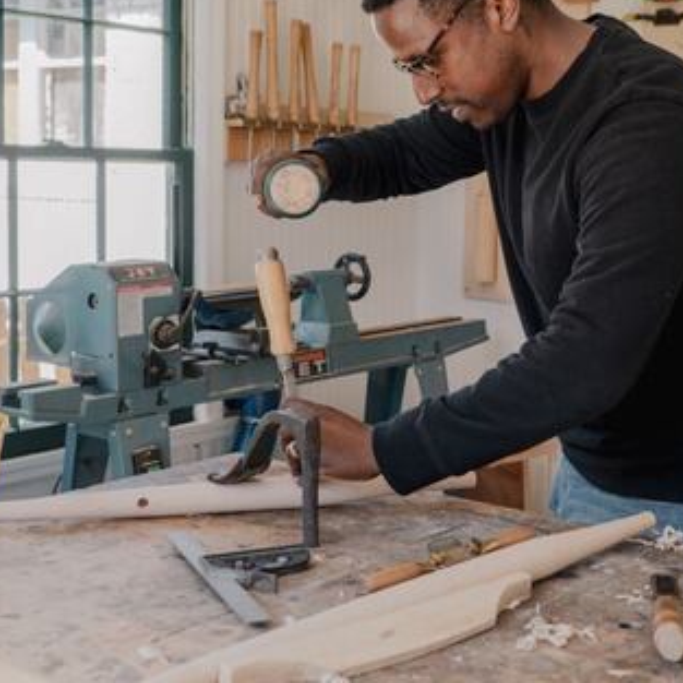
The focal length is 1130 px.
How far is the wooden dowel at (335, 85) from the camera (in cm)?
430.1
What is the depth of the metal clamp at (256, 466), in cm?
140.1
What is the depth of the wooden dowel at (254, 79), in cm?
400.4
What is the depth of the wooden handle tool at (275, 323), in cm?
152.7
